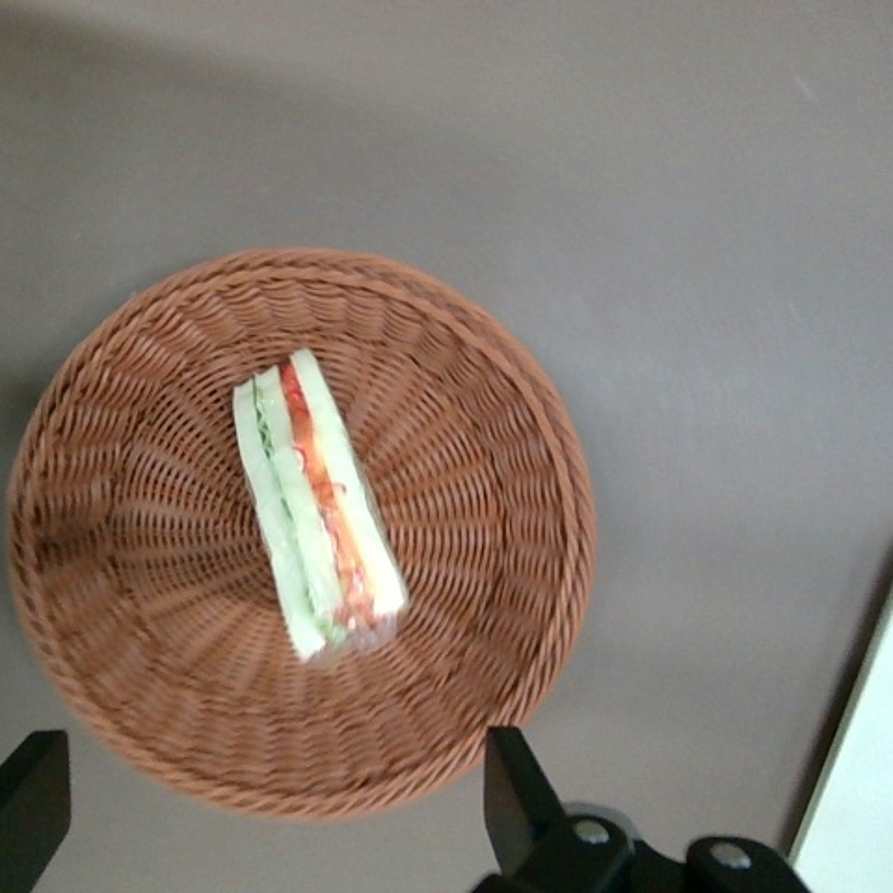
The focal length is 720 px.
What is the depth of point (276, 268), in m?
0.338
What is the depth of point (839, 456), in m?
0.421
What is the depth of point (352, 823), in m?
0.441
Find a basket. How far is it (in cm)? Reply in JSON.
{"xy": [142, 577], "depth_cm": 40.2}
